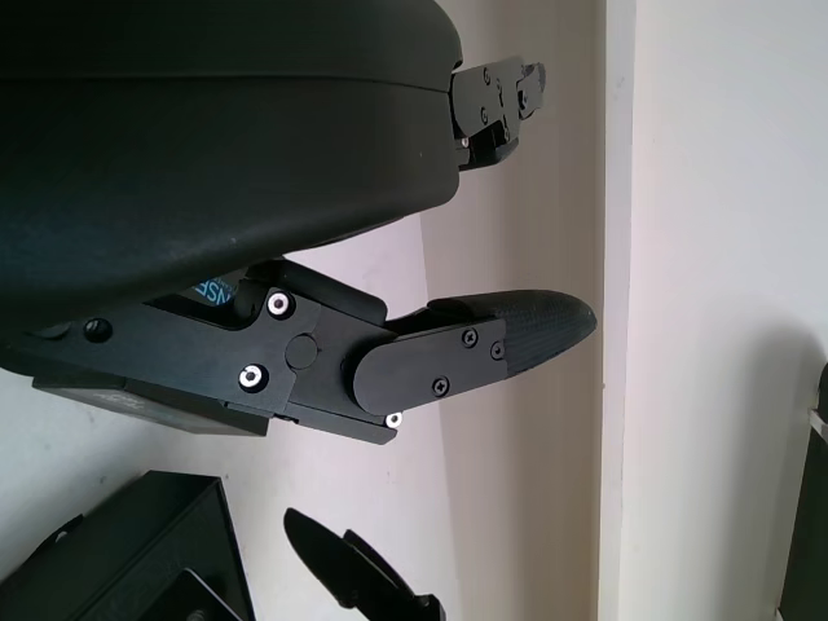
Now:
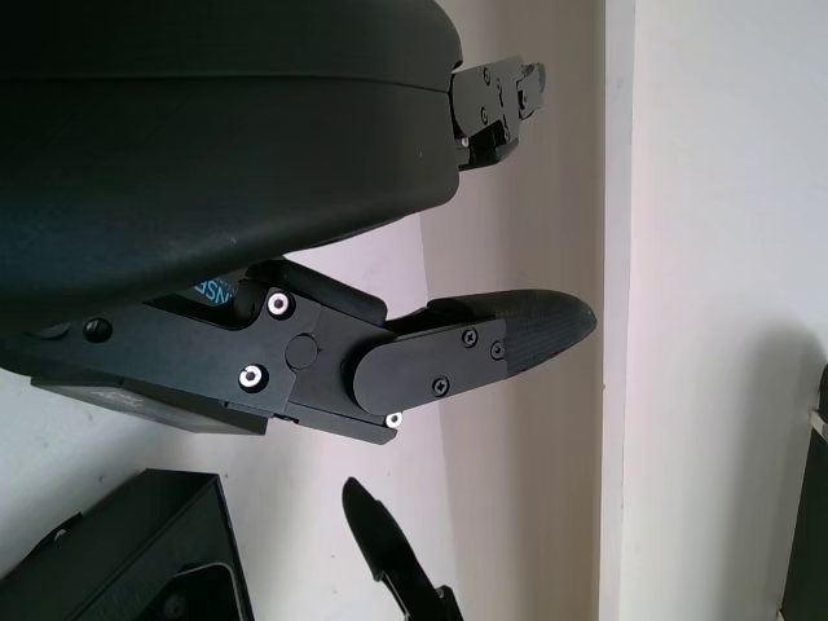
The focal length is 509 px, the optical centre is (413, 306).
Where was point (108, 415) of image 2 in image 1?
[109, 417]
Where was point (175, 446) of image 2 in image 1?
[176, 448]
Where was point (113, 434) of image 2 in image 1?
[114, 435]
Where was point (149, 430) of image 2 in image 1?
[150, 431]
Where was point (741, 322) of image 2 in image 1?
[741, 322]
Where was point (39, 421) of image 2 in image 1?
[41, 423]
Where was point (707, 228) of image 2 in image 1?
[707, 228]
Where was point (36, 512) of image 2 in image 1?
[38, 515]
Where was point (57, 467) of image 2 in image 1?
[59, 469]
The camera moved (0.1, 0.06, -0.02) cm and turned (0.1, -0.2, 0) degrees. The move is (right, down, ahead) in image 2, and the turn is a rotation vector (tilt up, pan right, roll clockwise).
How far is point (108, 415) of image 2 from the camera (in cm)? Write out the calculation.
In image 1: (109, 417)
Lens distortion: small
Without the rotation = (109, 417) rotated by (-0.1, 0.2, 0) degrees = (111, 418)
Disparity in x = 111 − 108 = 3 px, too small to triangulate
Depth ≈ 12.8 cm
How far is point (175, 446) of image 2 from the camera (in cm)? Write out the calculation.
In image 1: (176, 448)
Lens distortion: small
Without the rotation = (176, 448) rotated by (-0.1, 0.2, 0) degrees = (178, 449)
Disparity in x = 178 − 175 = 3 px, too small to triangulate
Depth ≈ 14.6 cm
